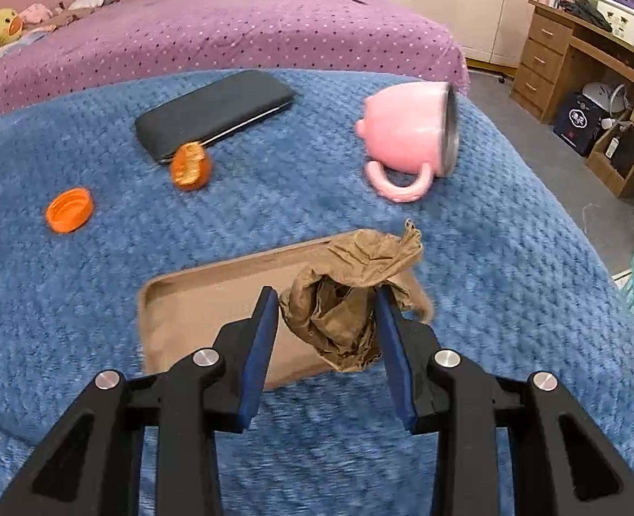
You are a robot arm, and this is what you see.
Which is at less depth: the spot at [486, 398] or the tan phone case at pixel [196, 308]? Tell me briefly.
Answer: The spot at [486, 398] is closer.
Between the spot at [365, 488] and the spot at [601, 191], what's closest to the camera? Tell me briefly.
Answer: It looks like the spot at [365, 488] is nearer.
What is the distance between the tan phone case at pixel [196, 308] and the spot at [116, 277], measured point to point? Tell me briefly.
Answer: Somewhere around 6.2 centimeters.
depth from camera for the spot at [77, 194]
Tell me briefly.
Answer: It's 21.3 centimeters away.
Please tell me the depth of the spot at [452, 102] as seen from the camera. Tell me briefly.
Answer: Roughly 24.8 centimeters from the viewpoint.
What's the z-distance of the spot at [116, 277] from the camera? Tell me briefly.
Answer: Looks like 18.1 centimeters.
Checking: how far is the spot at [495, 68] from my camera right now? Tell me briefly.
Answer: Roughly 215.4 centimeters.
